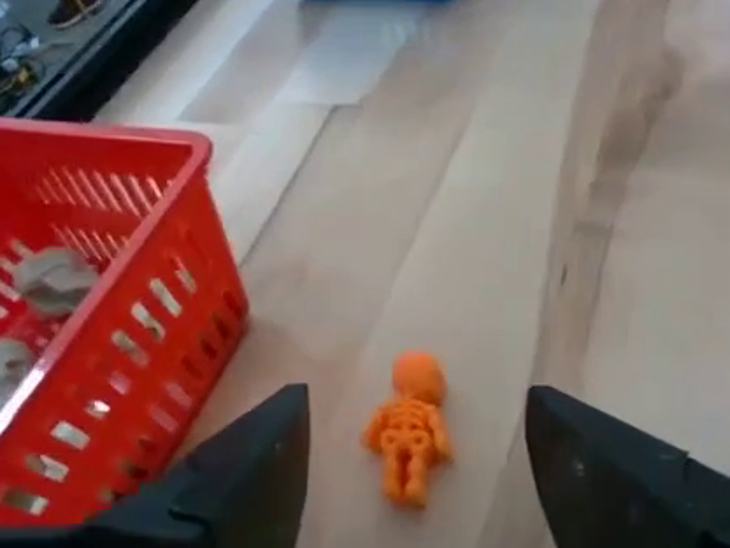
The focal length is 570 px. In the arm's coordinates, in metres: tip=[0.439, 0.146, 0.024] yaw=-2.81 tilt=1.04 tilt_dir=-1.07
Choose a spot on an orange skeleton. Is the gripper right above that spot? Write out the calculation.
Orange skeleton: at (406, 441)
Going straight down, the gripper lands at: (437, 448)
Offset right in the picture: about -0.008 m
Offset up in the picture: about 0.003 m
Picture right, in the arm's axes = (cos(yaw), sin(yaw)) = (cos(-2.81), sin(-2.81)) = (-0.946, -0.326)
Picture up, in the arm's axes = (-sin(yaw), cos(yaw)) = (0.326, -0.946)
Move = offset right * picture right + offset up * picture up = -0.008 * (-0.946, -0.326) + 0.003 * (0.326, -0.946) = (0.009, 0.000) m
Goal = tip + move = (0.439, 0.146) + (0.009, 0.000) = (0.448, 0.146) m
Distance to move = sqrt(0.009^2 + 0.000^2) = 0.009 m
Lined up (within 0.02 m)? 0.009 < 0.02, so yes
